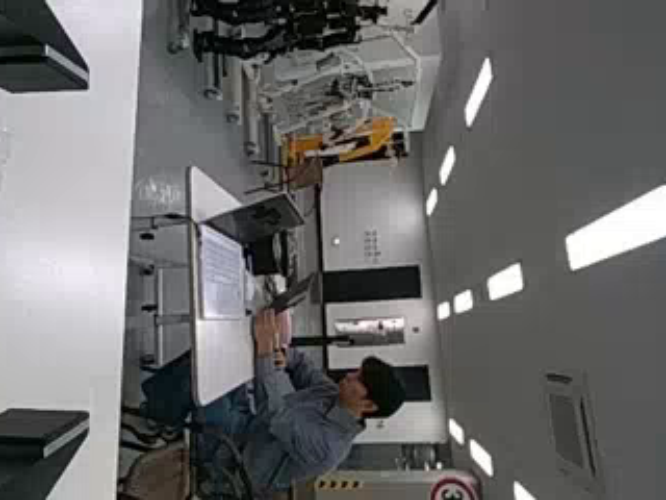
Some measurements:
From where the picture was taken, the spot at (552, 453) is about 394 cm away.
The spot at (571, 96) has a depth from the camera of 335 cm.
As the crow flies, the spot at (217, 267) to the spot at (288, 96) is 428 cm.
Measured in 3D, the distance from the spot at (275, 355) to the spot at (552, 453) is 334 cm.
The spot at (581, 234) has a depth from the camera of 326 cm.
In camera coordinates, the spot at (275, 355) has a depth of 168 cm.
